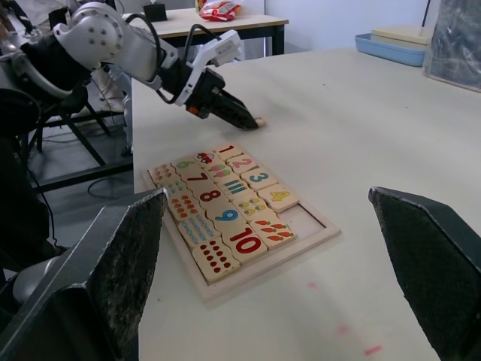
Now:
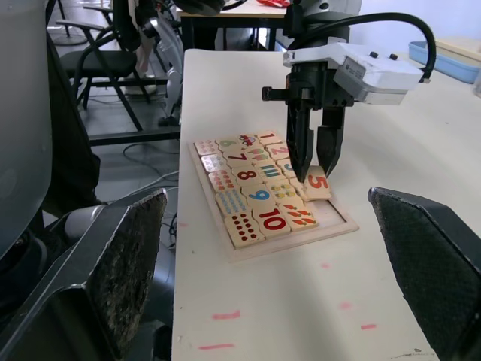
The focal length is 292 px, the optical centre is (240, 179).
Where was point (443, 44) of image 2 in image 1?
[385, 33]
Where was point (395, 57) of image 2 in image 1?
moved
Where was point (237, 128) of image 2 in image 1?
[193, 146]
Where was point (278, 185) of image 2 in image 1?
[246, 200]
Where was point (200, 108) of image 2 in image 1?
[152, 131]
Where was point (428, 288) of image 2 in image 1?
on the gripper
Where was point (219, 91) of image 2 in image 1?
[171, 110]
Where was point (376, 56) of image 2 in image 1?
moved
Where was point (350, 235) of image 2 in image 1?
[333, 243]
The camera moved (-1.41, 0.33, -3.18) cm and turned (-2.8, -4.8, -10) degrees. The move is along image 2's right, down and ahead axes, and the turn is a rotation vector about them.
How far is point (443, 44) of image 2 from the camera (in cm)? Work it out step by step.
In image 1: (385, 33)
Lens distortion: small
Corrected for the turn = (385, 33) rotated by (2.8, 4.8, 10) degrees = (448, 39)
Shift in x = 448 − 443 = 5 px, too small to triangulate
Depth ≈ 66.8 cm
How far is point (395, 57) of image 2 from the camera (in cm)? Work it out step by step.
In image 1: it moved, so can't triangulate
Depth ≈ 18.5 cm
